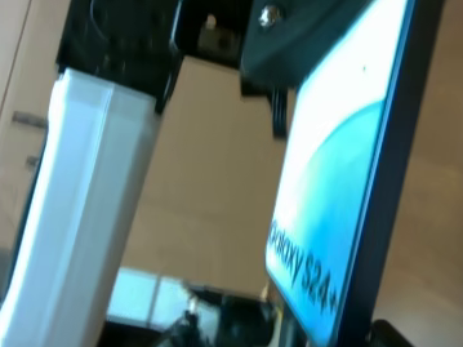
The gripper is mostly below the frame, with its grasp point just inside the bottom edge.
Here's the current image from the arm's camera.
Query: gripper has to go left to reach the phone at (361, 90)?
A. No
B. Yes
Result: A. No
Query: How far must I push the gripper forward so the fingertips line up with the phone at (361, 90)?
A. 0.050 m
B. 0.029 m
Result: B. 0.029 m
